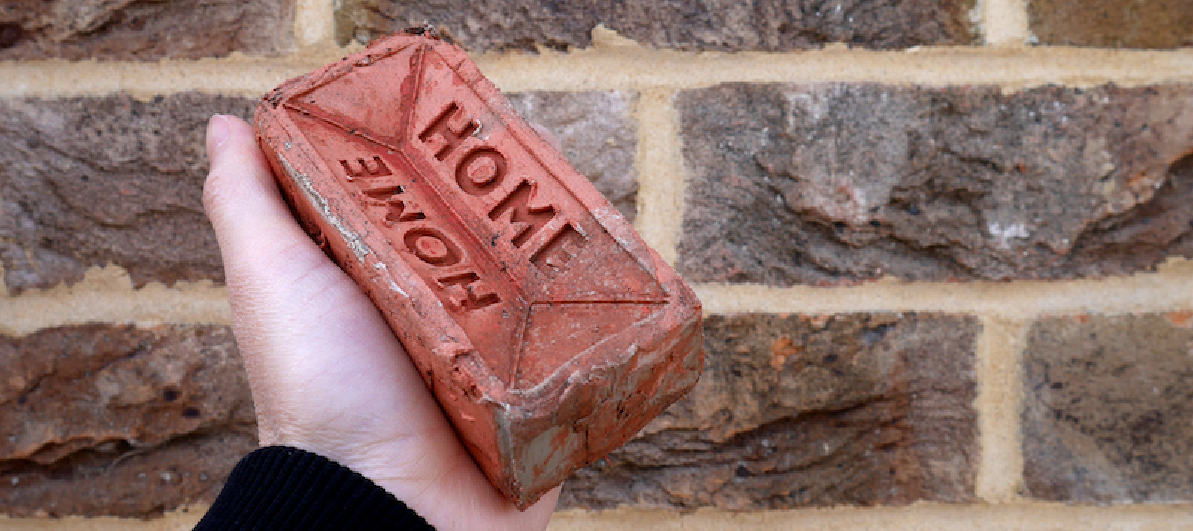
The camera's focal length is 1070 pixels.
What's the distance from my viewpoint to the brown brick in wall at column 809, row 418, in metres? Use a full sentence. The distance between the lens and the brown brick in wall at column 809, row 418 is 0.352m.
